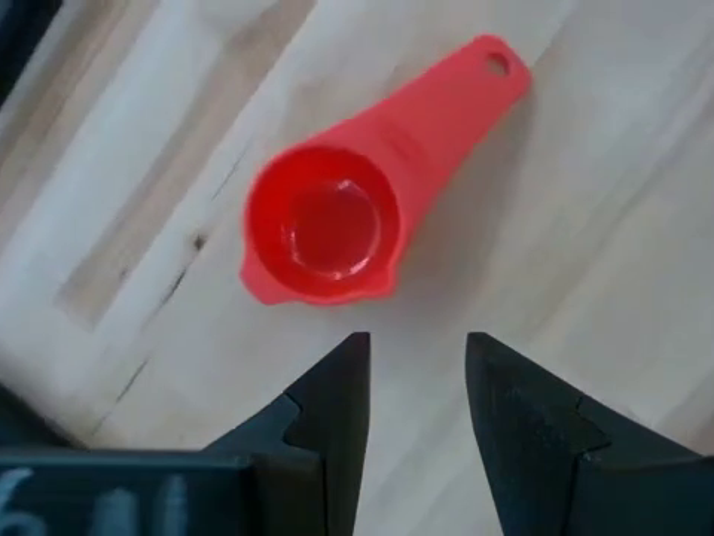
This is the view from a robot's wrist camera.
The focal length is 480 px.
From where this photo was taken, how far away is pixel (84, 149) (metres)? 0.226 m
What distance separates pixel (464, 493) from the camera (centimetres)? 21.1 cm
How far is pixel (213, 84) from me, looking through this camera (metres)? 0.214 m
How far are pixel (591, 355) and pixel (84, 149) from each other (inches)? 9.6 in
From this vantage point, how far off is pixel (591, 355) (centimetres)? 19.8 cm
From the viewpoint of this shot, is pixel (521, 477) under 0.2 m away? Yep
